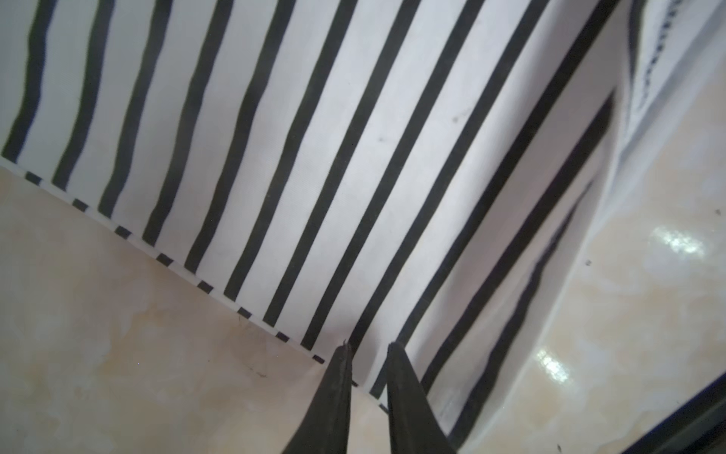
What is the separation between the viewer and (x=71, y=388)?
0.413ft

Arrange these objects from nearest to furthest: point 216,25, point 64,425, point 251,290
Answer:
point 216,25
point 251,290
point 64,425

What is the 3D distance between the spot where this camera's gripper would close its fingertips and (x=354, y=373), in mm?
30

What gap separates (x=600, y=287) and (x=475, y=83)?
9.4cm

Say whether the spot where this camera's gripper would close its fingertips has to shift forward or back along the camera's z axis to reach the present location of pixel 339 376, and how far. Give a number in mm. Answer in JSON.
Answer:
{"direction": "back", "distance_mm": 19}

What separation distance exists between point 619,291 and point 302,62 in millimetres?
151

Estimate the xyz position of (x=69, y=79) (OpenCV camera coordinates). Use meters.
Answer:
(-0.108, -0.047, 0.092)

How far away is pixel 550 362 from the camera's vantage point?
0.114 meters

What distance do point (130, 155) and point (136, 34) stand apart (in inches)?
1.58

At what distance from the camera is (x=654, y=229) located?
3.89 inches

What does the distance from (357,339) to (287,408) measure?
5.1 cm

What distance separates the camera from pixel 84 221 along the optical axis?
10.5 centimetres

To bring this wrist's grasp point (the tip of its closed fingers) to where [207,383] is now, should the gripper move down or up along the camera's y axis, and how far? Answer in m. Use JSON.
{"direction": "down", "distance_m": 0.024}

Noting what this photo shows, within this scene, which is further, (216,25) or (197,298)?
(197,298)

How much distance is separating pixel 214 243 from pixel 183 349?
0.176 ft

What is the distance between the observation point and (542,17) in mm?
80

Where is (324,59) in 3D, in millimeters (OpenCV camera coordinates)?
(-14, -51, 87)

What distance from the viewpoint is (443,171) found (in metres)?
0.094

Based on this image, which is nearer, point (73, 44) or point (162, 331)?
point (73, 44)

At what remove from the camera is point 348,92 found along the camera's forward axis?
0.292 ft

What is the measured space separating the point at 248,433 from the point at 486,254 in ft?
0.466

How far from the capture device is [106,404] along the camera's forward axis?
127 millimetres

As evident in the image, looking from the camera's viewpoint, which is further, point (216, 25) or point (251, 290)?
point (251, 290)

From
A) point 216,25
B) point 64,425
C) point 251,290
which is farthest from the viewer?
point 64,425

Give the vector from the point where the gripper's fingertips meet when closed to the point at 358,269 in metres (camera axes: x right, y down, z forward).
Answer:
(-0.002, -0.031, 0.012)

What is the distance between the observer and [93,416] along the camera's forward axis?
12.9 cm

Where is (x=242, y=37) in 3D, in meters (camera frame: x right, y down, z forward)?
(-0.042, -0.058, 0.087)
